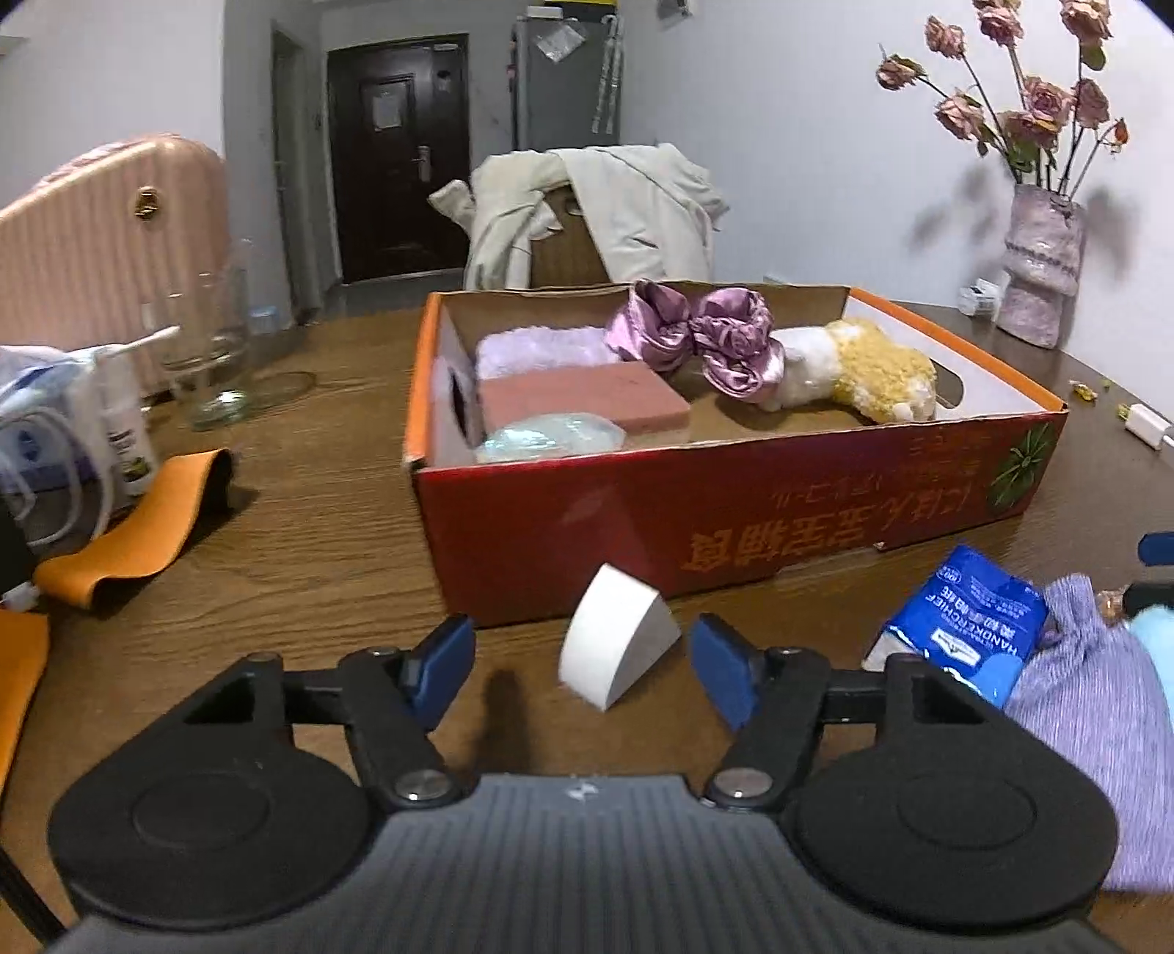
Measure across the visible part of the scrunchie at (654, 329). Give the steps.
Real size ~ 10.2 cm
Edge pixels: (625, 304), (784, 358)
Size in the image = sqrt((784 - 625)**2 + (358 - 304)**2) = 168 px
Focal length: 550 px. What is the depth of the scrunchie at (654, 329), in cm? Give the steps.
Distance = focal length * real size / size in the image = 550 * 10.2 / 168 = 33.4 cm
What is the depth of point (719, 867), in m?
0.044
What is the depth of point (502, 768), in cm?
14.7
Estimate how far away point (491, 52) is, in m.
3.356
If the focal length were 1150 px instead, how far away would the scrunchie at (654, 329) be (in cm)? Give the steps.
Distance = focal length * real size / size in the image = 1150 * 10.2 / 168 = 69.8 cm
